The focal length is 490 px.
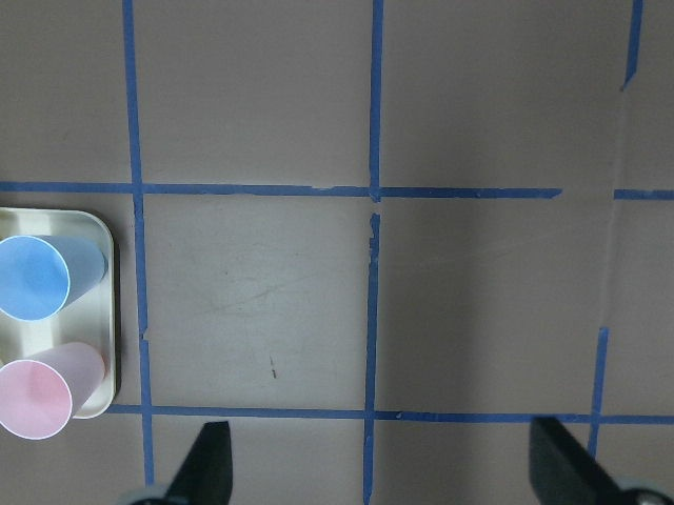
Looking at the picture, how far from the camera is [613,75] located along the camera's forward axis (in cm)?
46.8

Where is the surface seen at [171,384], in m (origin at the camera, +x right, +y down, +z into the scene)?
(-0.181, 0.140, 0.525)

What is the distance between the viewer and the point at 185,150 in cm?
48.6

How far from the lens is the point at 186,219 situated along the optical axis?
19.56 inches

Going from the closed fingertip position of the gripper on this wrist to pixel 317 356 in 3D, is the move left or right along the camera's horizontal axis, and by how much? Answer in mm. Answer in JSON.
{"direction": "left", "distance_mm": 36}

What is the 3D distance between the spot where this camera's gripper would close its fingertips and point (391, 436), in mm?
396

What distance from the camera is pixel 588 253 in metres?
0.495

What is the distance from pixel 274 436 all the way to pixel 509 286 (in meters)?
0.297

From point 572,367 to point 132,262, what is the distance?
1.550 ft

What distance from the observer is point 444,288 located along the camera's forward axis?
503mm

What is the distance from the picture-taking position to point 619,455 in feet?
1.733

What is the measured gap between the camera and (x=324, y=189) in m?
0.490

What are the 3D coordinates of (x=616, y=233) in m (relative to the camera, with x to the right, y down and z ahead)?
(0.278, -0.022, 0.491)

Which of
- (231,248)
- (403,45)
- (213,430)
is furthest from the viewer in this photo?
(231,248)

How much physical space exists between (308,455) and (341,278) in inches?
7.91

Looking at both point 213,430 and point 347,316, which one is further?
point 347,316

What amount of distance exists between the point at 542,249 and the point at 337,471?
323 millimetres

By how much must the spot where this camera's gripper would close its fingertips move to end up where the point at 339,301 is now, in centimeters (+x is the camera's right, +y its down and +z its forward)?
(-1.3, -0.9, 34.7)

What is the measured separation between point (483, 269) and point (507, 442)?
193 mm

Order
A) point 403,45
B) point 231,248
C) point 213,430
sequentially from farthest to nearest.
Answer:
1. point 231,248
2. point 403,45
3. point 213,430

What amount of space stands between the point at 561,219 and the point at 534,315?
102 mm

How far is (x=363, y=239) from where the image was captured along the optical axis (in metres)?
0.497

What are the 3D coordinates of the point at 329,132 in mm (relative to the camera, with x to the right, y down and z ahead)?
(-11, -121, 481)

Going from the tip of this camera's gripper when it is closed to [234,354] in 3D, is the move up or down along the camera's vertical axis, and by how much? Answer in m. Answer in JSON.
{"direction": "down", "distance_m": 0.048}

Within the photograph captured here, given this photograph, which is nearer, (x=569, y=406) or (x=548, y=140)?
(x=548, y=140)

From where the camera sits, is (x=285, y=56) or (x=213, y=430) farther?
(x=285, y=56)

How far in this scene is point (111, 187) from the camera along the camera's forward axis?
493 millimetres
